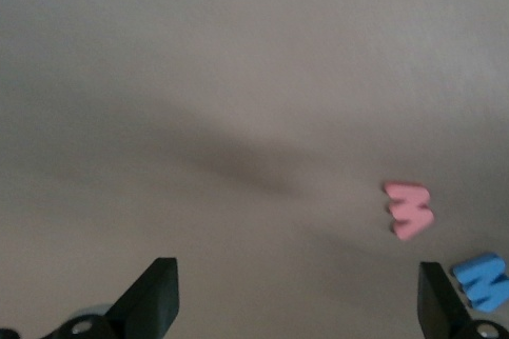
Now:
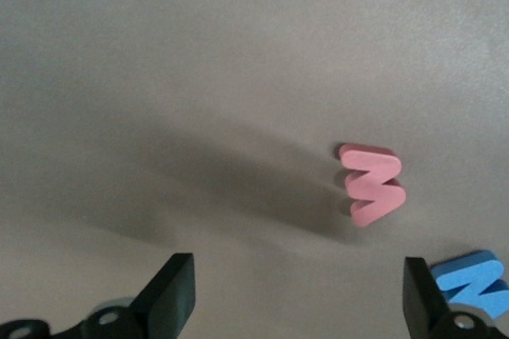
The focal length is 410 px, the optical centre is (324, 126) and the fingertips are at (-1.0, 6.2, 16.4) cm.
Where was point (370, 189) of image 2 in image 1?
[407, 212]
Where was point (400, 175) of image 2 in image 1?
[429, 201]
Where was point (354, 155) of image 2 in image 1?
[394, 188]
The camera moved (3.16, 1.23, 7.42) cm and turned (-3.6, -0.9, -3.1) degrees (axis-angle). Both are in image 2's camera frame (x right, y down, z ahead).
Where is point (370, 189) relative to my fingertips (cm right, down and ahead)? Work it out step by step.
Same point in image 1: (407, 212)
Lens distortion: small
With the camera's turn undone = (407, 212) rotated by (3.6, 0.9, 3.1) degrees = (409, 190)
Disparity in x = 409 − 370 = 39 px
Pixels from centre = 409 − 324 = 85 px
Depth = (focal length × move right − pixels from centre × move ahead) / disparity = (410 × 3.16 − 85 × 7.42) / 39 = (1295.6 − 630.7) / 39 = 664.9 / 39 = 17.0 cm
Right of the camera = (x − centre x) × depth / focal length = (370 − 324) × 17.0 / 410 = 1.9 cm
Down from the camera = (y − centre y) × depth / focal length = (189 − 126) × 17.0 / 410 = 2.6 cm
Offset = (right, down, depth) − fingertips = (1.9, 2.6, 17.0) − (-1.0, 6.2, 16.4) = (2.9, -3.6, 0.6) cm
Between the fingers? no
